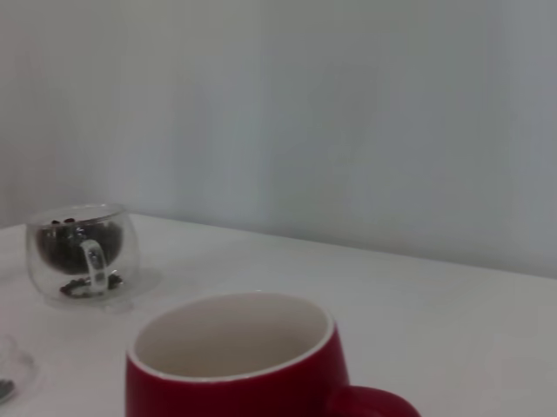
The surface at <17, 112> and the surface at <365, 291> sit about 70.4 cm from each other.
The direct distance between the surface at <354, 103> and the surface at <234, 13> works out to 17.8 cm.
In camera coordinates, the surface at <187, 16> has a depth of 63.4 cm.
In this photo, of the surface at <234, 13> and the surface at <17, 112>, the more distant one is the surface at <17, 112>.
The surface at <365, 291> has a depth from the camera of 46.1 cm.
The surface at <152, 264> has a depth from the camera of 57.8 cm.
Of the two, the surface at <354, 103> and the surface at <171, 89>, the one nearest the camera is the surface at <354, 103>.
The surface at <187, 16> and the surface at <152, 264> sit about 29.8 cm from each other.
